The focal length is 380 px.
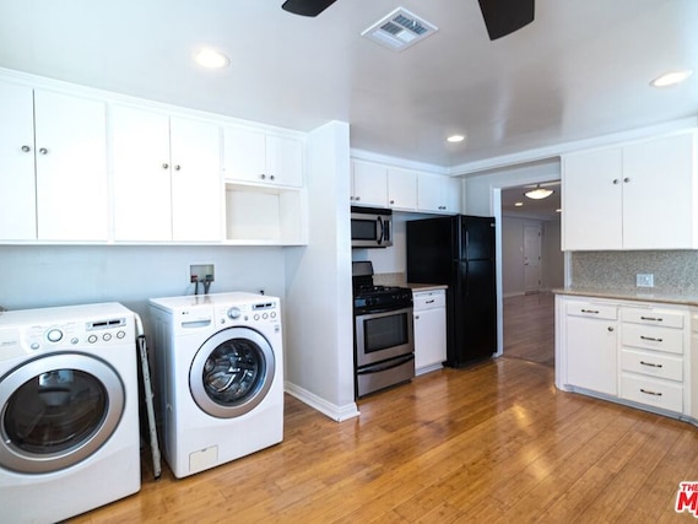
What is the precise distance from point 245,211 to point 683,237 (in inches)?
137

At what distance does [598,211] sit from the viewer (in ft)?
11.1

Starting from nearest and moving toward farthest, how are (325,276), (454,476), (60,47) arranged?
(60,47) → (454,476) → (325,276)

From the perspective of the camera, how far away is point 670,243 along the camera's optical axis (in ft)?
9.87

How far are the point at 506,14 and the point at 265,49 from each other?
1.13 metres

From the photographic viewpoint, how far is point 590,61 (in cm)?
206

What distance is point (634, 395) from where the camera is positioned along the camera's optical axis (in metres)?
3.01

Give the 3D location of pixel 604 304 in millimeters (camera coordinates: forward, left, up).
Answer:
(3139, -2090, -351)

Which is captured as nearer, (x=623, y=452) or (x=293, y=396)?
(x=623, y=452)

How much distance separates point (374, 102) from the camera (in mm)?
2544

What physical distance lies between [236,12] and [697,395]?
3679 mm

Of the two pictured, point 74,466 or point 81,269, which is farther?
point 81,269

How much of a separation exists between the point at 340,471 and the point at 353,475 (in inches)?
3.4

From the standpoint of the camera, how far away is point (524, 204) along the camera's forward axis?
7863 millimetres

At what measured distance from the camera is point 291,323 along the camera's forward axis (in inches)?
135

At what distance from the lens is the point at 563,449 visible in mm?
2433

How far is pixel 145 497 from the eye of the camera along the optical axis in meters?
2.02

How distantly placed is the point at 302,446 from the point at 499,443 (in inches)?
51.7

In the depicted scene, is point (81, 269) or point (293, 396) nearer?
point (81, 269)

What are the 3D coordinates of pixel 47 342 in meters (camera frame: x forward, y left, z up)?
(1.78, 1.45, -0.39)

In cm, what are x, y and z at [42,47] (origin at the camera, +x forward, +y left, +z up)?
(178, 147, 103)

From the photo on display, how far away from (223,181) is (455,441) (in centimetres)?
244

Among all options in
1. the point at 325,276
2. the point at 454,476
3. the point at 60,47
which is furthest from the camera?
the point at 325,276
